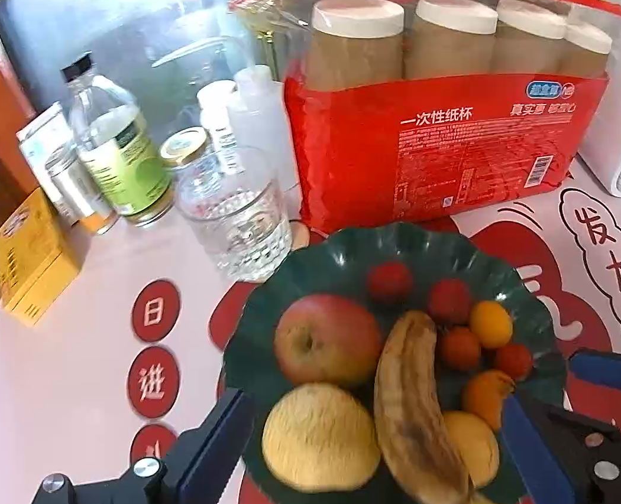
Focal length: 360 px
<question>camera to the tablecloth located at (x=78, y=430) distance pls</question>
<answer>Roughly 24.9 centimeters.</answer>
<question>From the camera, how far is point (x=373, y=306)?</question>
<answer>It's 26.7 centimeters away.</answer>
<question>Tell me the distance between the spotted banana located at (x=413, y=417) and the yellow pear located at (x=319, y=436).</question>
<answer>It's about 4.6 centimeters.</answer>
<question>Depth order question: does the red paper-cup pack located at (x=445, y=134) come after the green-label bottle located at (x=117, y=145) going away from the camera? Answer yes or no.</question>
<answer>no</answer>
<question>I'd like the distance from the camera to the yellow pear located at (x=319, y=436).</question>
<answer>Close to 15.8 centimeters.</answer>
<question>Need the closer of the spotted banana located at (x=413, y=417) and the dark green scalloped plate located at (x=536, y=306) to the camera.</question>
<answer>The spotted banana, by the look of it.</answer>
